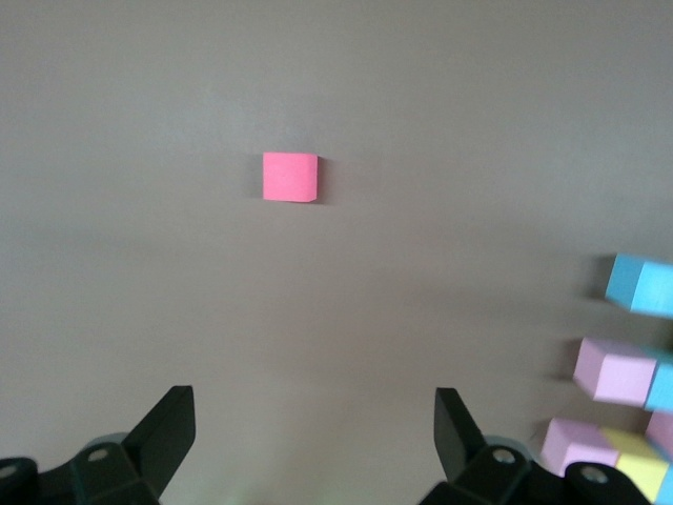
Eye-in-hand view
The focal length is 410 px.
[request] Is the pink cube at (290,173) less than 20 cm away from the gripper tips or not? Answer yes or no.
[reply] no
